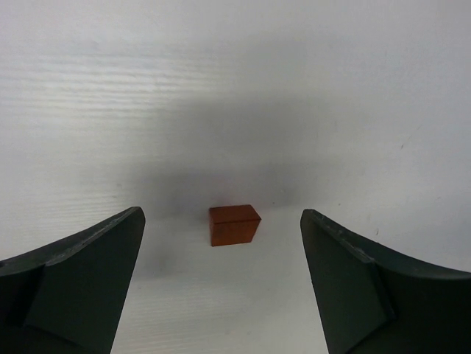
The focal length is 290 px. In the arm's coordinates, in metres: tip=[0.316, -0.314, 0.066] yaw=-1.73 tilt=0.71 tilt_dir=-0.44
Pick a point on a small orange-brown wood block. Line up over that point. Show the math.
Small orange-brown wood block: at (232, 224)
Spot straight below the gripper: (209, 194)
Error right in the picture ≈ 0.013 m
Error up in the picture ≈ -0.015 m
Picture right, in the arm's axes = (cos(yaw), sin(yaw)) = (cos(-1.73), sin(-1.73)) = (-0.159, -0.987)
Picture up, in the arm's axes = (-sin(yaw), cos(yaw)) = (0.987, -0.159)
Move = error right × picture right + error up × picture up = 0.013 × (-0.159, -0.987) + (-0.015) × (0.987, -0.159) = (-0.017, -0.010) m
New position = tip + move = (0.316, -0.314) + (-0.017, -0.010) = (0.299, -0.324) m
Distance to move = √((-0.017)² + (-0.010)²) = 0.01972 m
Lined up already (within 0.02 m)? 0.01972 < 0.02, so yes
